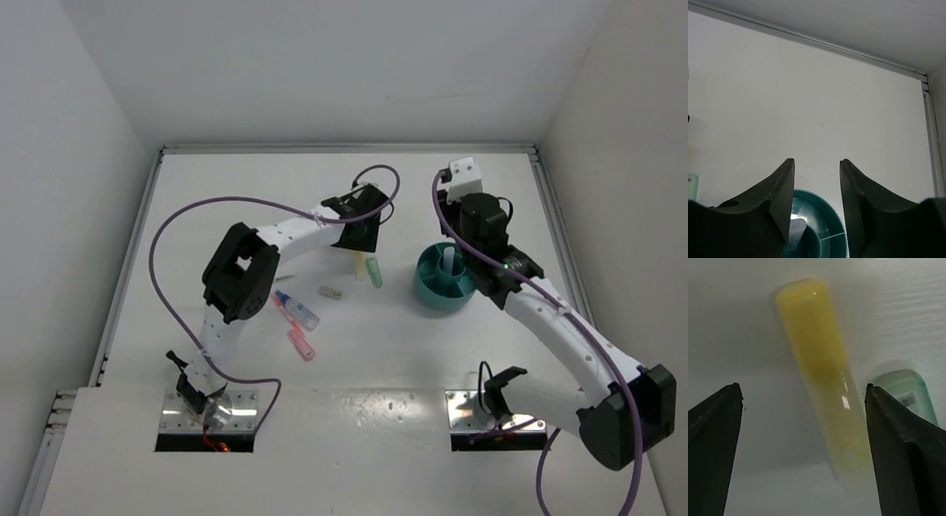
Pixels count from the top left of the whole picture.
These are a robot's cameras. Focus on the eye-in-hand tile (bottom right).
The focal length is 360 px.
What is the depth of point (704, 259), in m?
0.164
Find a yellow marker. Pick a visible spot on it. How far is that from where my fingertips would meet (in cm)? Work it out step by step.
Where the fingertips would meet: pixel (802, 392), depth ≈ 14.9 cm
Yellow marker: pixel (820, 357), depth ≈ 17.0 cm
Ahead = object depth − fingertip depth = 17.0 − 14.9 = 2.1 cm
Right of the fingertips ≈ 0.7 cm
Down from the fingertips ≈ -1.4 cm
Straight-line distance = √(ahead² + right² + down²) = √(2.1² + 0.7² + (-1.4)²) = 2.6 cm
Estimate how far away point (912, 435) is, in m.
0.090
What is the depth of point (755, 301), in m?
0.170
